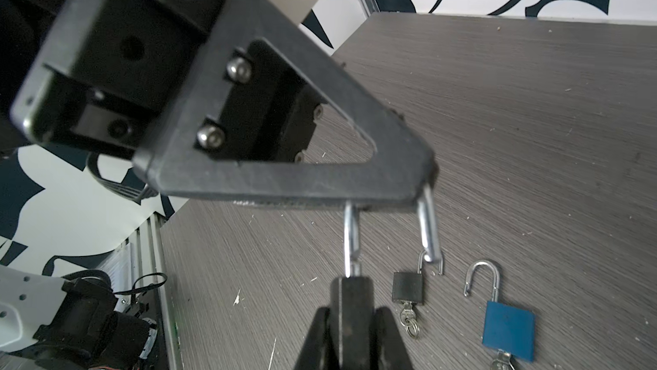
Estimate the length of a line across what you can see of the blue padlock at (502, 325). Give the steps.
Actual span ≈ 4.3 cm
Opposite edges: (483, 331), (534, 318)
Span in the image = sqrt((534 - 483)^2 + (331 - 318)^2) = 53 px
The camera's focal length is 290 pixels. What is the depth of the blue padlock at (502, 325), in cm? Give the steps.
Depth = focal length * actual span / span in the image = 290 * 4.3 / 53 = 23.5 cm
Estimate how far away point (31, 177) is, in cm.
54.3
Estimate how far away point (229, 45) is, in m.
0.088
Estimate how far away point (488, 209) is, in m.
0.327
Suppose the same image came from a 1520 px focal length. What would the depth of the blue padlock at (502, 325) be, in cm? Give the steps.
Depth = focal length * actual span / span in the image = 1520 * 4.3 / 53 = 123.3 cm
